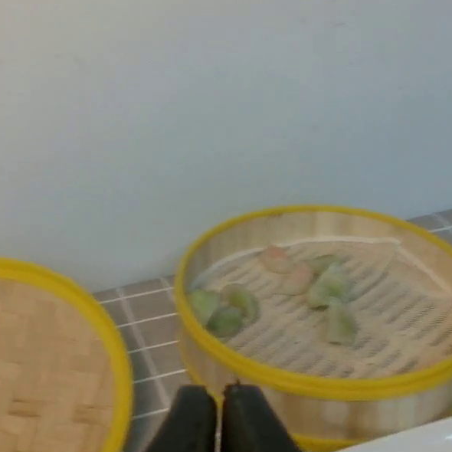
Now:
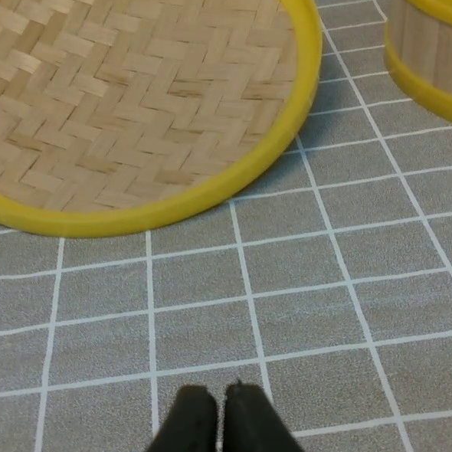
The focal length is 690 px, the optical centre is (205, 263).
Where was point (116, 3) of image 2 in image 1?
out of view
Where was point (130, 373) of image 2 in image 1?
out of view
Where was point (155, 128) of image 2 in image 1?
[0, 451]
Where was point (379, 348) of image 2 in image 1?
out of view
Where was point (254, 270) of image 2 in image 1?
out of view
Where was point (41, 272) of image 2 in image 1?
out of view
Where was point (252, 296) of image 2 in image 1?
out of view
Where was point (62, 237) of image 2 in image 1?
out of view
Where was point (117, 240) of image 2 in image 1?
out of view
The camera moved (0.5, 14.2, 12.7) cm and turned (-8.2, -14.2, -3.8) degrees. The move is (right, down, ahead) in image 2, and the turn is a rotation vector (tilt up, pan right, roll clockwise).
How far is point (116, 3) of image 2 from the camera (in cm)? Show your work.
Same point in image 1: out of view, so can't triangulate
Estimated depth ≈ 49.0 cm
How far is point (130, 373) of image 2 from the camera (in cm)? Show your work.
Same point in image 1: out of view, so can't triangulate
Estimated depth ≈ 30.4 cm
